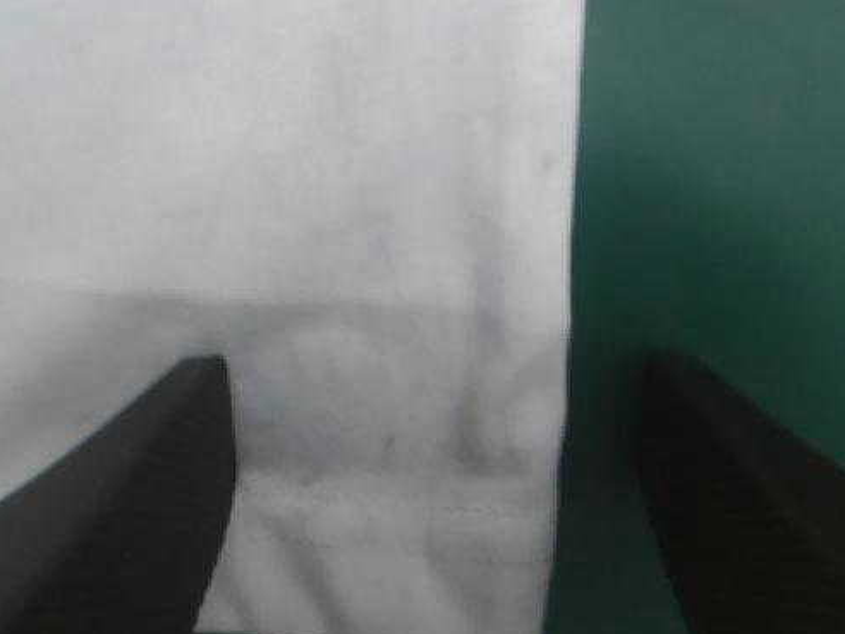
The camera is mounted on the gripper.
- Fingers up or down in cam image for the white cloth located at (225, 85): Up.
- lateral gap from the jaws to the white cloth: 26 millimeters left.
